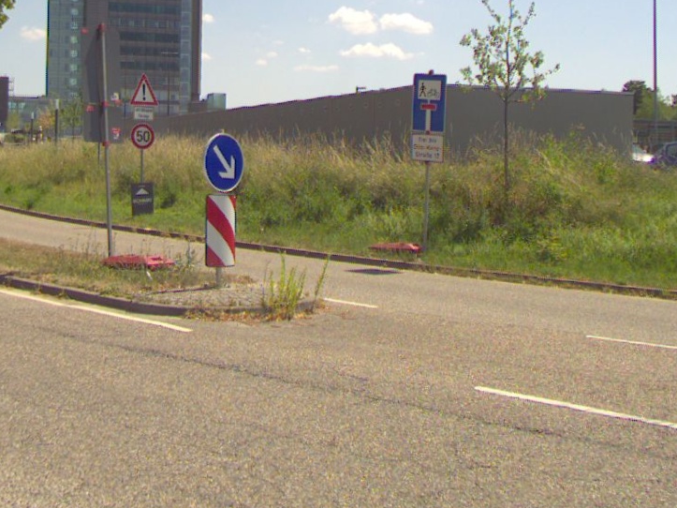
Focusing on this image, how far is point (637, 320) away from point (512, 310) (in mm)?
1246

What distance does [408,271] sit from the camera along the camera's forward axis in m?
14.5

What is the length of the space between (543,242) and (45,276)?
27.0ft

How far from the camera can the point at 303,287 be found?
11542 mm

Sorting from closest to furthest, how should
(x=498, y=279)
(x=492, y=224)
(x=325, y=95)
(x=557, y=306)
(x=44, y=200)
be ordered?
1. (x=557, y=306)
2. (x=498, y=279)
3. (x=492, y=224)
4. (x=44, y=200)
5. (x=325, y=95)

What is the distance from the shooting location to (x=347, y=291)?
11.6 meters

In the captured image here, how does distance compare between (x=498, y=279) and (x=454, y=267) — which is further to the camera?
(x=454, y=267)

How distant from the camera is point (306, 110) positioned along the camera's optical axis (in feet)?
94.1

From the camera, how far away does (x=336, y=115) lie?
2646 cm

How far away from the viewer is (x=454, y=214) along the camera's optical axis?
671 inches

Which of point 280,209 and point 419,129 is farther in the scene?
point 280,209

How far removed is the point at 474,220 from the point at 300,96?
1387 centimetres

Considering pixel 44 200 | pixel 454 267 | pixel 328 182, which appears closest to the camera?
pixel 454 267

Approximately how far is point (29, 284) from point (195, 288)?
6.34 ft

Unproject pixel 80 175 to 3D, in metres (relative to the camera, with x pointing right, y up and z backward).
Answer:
(-8.19, 2.36, -28.81)

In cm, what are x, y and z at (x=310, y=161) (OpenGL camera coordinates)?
(-63, 195, -2057)

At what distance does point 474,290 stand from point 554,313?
1.84m

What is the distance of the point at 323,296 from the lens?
10.2 m

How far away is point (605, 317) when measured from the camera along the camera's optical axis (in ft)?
35.1

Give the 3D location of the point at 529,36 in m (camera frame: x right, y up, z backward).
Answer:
(3.30, 3.70, -16.77)

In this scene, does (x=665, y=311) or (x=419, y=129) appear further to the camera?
(x=419, y=129)

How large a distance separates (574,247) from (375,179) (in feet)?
16.0

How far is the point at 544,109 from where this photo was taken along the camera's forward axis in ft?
74.1
